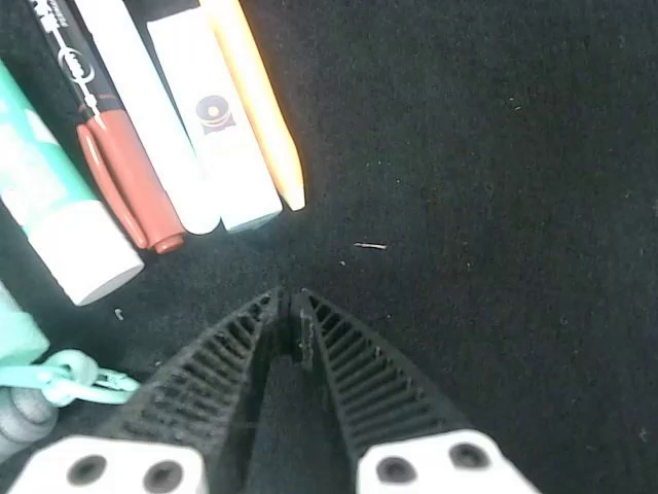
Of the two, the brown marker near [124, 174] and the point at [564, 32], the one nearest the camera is the brown marker near [124, 174].
